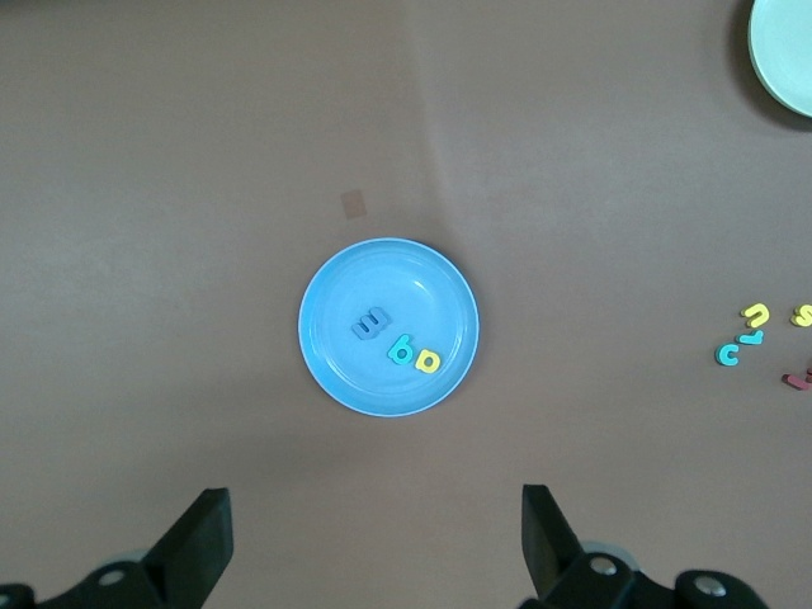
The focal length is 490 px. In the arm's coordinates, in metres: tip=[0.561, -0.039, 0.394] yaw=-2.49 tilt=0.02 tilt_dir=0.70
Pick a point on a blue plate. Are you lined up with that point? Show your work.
Blue plate: pixel (387, 314)
Where the gripper would land: (409, 333)
Gap right in the picture ≈ -0.023 m
Gap up in the picture ≈ 0.023 m
Picture right, in the arm's axes = (cos(yaw), sin(yaw)) = (cos(-2.49), sin(-2.49)) = (-0.795, -0.606)
Picture up, in the arm's axes = (-sin(yaw), cos(yaw)) = (0.606, -0.795)
Move = gap right * picture right + gap up * picture up = -0.023 * (-0.795, -0.606) + 0.023 * (0.606, -0.795) = (0.032, -0.004) m
Goal = tip + move = (0.561, -0.039) + (0.032, -0.004) = (0.593, -0.043) m
Length of the move = sqrt(0.032^2 + (-0.004)^2) = 0.032 m
Lined up (within 0.02 m)? 0.032 >= 0.02, so no
